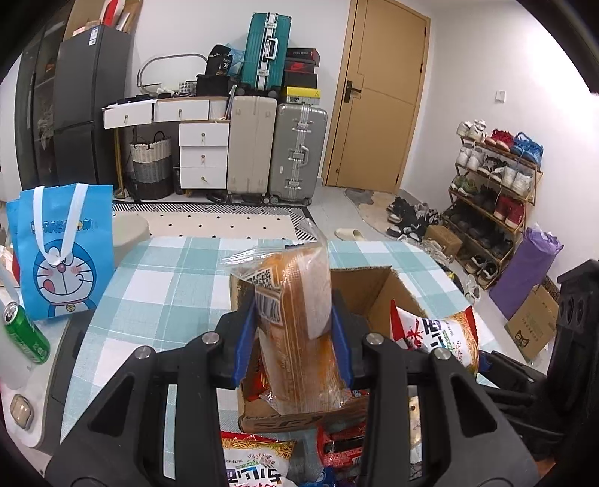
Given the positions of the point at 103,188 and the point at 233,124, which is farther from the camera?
the point at 233,124

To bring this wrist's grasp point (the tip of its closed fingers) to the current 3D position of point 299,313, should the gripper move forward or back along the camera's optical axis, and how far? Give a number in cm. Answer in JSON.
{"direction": "back", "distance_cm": 4.3}

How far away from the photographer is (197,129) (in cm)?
143.1

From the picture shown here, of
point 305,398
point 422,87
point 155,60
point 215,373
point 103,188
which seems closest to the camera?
point 215,373

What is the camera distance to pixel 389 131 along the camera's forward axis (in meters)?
2.344

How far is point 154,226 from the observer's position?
132.5 cm

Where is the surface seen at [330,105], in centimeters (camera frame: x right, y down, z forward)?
(38.3, -132.8, 206.9)

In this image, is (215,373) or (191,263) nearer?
(215,373)

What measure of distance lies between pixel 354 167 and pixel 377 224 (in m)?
0.966

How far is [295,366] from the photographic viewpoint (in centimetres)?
9.1

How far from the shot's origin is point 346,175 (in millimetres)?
2548

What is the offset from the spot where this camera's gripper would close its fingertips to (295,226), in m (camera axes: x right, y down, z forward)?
(0.016, -0.097, 1.476)

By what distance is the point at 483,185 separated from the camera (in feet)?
4.441

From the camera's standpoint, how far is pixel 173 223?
140.0 cm

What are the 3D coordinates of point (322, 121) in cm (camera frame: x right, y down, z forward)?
(22.0, -84.1, 156.1)

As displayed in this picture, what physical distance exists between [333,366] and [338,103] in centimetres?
247.5

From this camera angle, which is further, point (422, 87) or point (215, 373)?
point (422, 87)

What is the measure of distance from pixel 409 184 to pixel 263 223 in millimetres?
2108

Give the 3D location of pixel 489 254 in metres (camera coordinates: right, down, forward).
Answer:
(1.337, 0.134, 1.140)

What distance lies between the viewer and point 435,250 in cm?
133.9

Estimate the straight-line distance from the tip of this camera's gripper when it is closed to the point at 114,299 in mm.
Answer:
329

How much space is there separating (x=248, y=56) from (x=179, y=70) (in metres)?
0.757

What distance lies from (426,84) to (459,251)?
6.910 ft

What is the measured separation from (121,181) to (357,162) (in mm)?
2472

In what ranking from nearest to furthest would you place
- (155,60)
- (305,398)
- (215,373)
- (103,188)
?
(215,373) < (305,398) < (103,188) < (155,60)

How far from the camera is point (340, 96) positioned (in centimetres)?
203.3

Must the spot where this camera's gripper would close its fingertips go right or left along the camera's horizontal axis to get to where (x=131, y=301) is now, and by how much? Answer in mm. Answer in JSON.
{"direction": "left", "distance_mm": 253}
